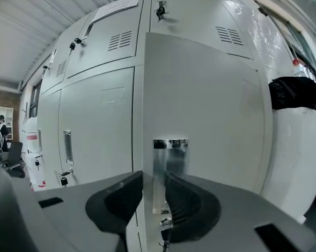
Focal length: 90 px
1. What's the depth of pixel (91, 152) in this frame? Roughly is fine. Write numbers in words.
twenty centimetres
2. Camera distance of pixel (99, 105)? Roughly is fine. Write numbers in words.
twenty centimetres
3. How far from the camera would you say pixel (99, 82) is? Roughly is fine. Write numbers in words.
twenty centimetres
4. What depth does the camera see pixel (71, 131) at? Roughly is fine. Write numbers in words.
twenty-two centimetres
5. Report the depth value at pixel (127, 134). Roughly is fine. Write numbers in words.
nineteen centimetres
